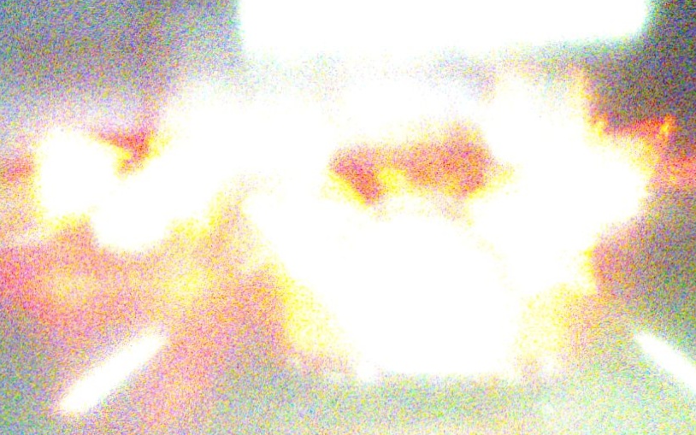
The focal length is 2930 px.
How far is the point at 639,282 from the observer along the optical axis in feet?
49.5

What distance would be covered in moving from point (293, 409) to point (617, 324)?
1720 mm

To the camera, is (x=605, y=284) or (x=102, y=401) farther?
(x=102, y=401)

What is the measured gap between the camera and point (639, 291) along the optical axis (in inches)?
592

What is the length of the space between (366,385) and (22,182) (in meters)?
18.2

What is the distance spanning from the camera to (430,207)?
15.0 meters

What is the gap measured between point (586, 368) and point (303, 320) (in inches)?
58.0

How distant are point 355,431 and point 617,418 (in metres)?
1.33

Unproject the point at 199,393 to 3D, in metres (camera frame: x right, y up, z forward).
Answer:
(-0.75, -0.89, 14.86)

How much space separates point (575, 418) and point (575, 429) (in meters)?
0.32

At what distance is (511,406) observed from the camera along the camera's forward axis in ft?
49.2

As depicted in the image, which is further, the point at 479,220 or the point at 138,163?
the point at 138,163

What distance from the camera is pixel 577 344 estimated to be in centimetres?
1505

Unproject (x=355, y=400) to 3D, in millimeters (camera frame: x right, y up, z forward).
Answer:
(35, -933, 15044)

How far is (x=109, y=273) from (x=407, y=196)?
59.6 feet

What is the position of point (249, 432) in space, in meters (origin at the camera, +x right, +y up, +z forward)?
(-0.51, -1.09, 15.06)

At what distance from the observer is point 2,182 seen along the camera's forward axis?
3273 centimetres

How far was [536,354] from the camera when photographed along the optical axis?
14.9m

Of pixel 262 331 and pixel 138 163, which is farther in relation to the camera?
pixel 138 163

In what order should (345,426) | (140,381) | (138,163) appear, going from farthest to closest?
1. (138,163)
2. (140,381)
3. (345,426)

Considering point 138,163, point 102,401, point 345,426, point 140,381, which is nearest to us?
point 345,426

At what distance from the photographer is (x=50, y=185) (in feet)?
108

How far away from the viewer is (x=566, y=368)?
1496 cm
